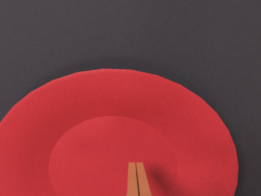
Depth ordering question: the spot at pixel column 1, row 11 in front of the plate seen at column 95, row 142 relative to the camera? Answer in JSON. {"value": true}
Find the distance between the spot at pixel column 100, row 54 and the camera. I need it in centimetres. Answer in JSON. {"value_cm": 16.3}
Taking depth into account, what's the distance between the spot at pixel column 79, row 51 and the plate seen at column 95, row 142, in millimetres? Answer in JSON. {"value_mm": 74}
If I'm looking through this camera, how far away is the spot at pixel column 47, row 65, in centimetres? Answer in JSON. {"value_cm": 16.4}
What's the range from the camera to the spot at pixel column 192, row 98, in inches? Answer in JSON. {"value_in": 6.1}
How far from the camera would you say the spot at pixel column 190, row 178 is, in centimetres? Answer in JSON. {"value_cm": 19.9}
